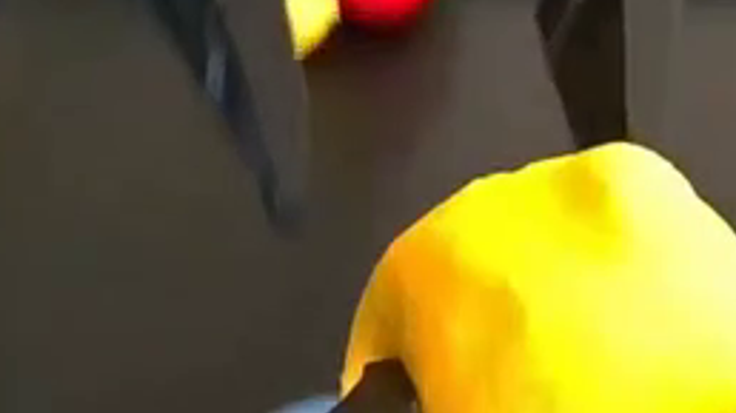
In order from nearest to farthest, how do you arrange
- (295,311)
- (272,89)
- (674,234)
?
(674,234) < (272,89) < (295,311)

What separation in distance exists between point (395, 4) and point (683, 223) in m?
0.439

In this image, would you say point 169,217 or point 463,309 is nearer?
point 463,309

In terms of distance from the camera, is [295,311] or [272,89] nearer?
[272,89]

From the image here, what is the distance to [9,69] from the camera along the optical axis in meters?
0.492

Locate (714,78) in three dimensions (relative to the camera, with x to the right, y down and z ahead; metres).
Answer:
(0.201, -0.074, 0.523)

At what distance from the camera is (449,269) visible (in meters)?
0.098

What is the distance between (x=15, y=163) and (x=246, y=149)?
0.339 meters

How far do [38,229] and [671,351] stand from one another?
37.7 cm

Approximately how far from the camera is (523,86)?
50.6 centimetres

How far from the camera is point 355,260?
0.418 meters

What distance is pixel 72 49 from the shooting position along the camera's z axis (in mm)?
506

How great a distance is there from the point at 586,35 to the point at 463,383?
9.7 centimetres

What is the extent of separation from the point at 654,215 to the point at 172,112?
16.05 inches

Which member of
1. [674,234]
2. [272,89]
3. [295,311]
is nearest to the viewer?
[674,234]

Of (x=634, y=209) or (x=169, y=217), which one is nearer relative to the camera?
(x=634, y=209)

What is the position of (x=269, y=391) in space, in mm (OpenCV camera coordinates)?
(-38, 73, 369)

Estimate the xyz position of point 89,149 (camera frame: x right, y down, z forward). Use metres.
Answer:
(-0.129, -0.026, 0.456)

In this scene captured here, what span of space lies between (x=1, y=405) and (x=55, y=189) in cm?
11.3

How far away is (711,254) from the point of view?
91 millimetres

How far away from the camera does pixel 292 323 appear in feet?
1.288

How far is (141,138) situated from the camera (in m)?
0.463

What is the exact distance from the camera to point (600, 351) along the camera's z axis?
8.5 centimetres
